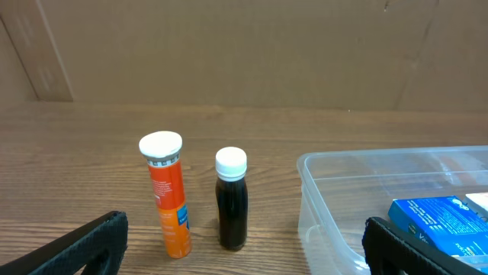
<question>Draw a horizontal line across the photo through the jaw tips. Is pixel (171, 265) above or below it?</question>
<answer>In the photo, pixel (171, 265) is below the jaw tips.</answer>
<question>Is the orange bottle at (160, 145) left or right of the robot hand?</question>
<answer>Compared with the jaws, the orange bottle at (160, 145) is off to the left.</answer>
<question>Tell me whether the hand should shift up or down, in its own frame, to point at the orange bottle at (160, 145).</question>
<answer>In the end effector's frame, the vertical direction toward the orange bottle at (160, 145) is down.</answer>
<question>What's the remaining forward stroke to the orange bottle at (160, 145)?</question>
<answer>Along the gripper's pointing direction, the orange bottle at (160, 145) lies ahead of the fingertips by 10.4 cm.</answer>
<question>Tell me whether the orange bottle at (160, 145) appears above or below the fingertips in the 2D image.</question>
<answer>The orange bottle at (160, 145) appears above the fingertips in the 2D image.</answer>
